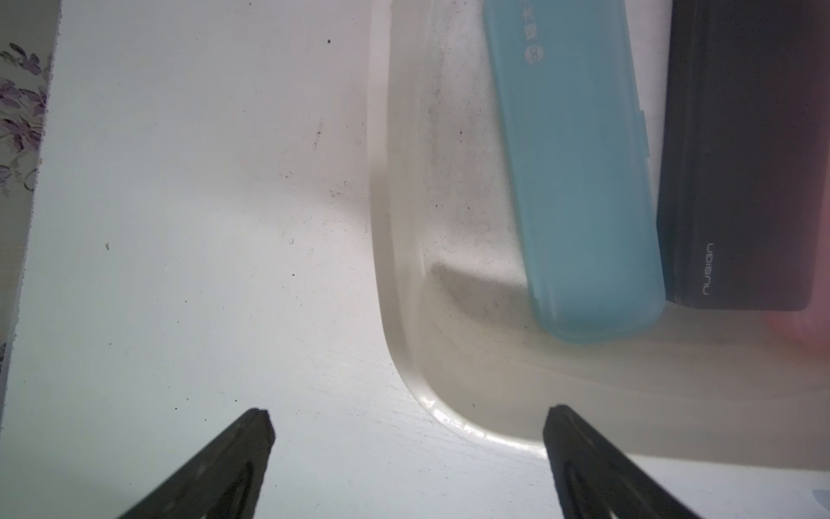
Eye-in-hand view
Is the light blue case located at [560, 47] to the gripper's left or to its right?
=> right
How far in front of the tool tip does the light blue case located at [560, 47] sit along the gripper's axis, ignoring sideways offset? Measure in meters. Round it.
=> 0.14
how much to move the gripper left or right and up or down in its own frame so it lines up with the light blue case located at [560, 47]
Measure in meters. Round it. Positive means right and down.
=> (0.09, -0.11)
